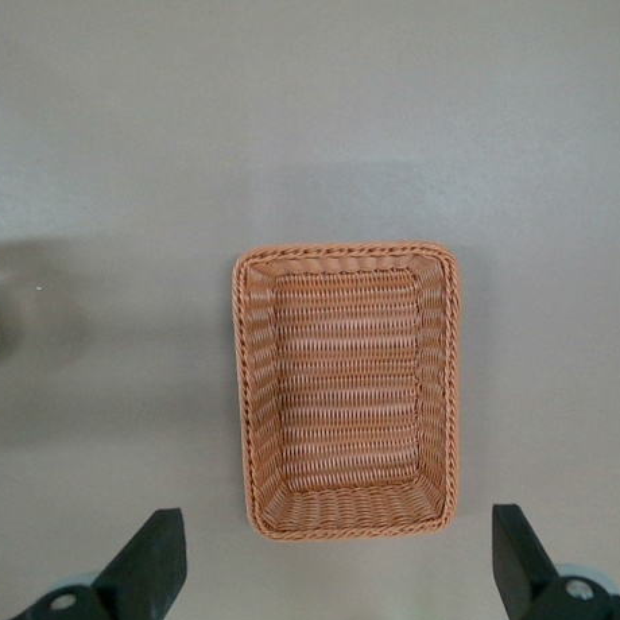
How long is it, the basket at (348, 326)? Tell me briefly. About 34.4 centimeters, I think.
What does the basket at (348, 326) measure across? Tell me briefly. The basket at (348, 326): about 24.2 centimeters.
